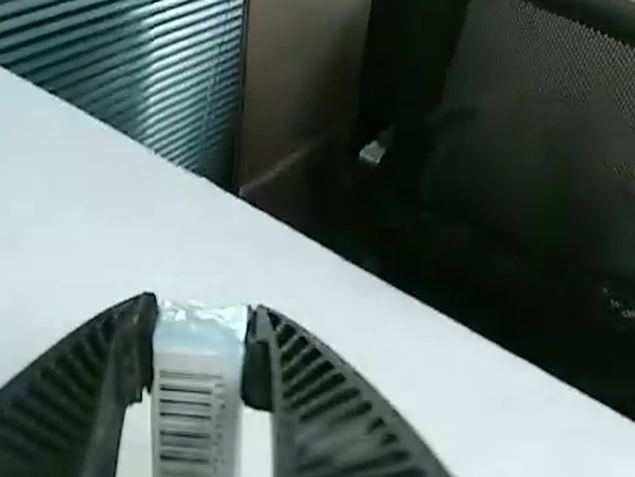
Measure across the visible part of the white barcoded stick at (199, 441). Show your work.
Physical span: about 1.7 cm
Edge pixels: (152, 440), (239, 442)
Span in pixels = sqrt((239 - 152)^2 + (442 - 440)^2) = 87 px
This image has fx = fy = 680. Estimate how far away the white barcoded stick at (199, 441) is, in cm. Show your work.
Depth = focal length * physical span / span in pixels = 680 * 1.7 / 87 = 13.3 cm
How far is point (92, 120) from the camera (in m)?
0.627
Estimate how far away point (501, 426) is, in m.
0.427
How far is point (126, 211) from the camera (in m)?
0.535
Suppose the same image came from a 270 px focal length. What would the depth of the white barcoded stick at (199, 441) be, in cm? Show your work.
Depth = focal length * physical span / span in pixels = 270 * 1.7 / 87 = 5.3 cm
